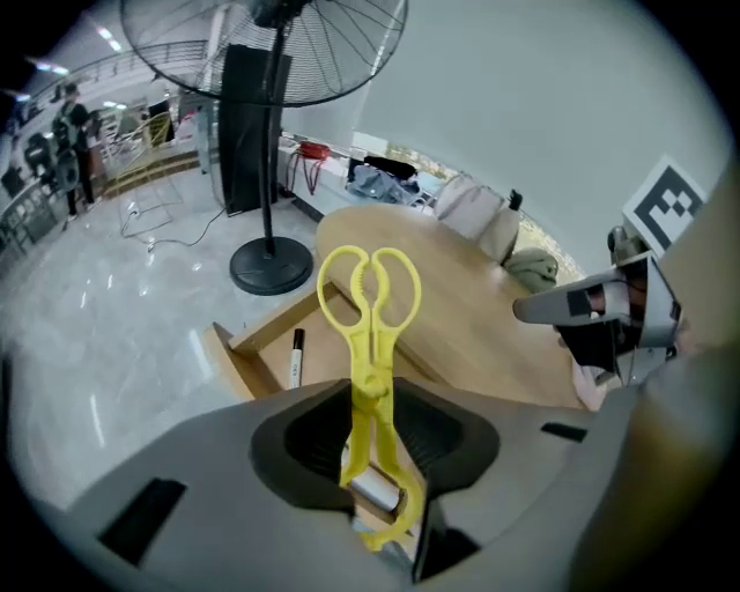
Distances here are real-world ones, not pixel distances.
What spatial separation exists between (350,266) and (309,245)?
0.838 m

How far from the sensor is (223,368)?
0.563 feet

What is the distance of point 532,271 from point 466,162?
0.543 m

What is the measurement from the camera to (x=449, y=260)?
38.7cm

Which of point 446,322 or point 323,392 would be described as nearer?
point 323,392

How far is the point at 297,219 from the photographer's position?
3.810 ft

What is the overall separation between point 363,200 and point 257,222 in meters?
0.776

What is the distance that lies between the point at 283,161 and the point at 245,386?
1555mm

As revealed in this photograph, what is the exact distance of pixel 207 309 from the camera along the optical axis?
1.867 ft

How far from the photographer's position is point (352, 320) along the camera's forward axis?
1.095 feet

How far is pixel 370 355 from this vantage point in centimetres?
10.5

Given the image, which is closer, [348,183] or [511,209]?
[511,209]

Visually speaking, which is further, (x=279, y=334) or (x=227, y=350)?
(x=279, y=334)

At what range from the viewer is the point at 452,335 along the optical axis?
23.9 centimetres

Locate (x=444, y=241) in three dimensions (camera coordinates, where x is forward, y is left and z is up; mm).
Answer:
(459, -211, 151)

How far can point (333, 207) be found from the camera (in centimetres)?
97.5

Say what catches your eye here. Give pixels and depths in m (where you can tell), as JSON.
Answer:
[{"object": "open wooden drawer", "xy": [249, 348], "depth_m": 0.236}, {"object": "scissors", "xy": [370, 313]}, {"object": "black marker", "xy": [297, 357], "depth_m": 0.268}]

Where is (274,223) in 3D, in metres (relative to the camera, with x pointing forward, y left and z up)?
(1.054, 0.649, 0.482)
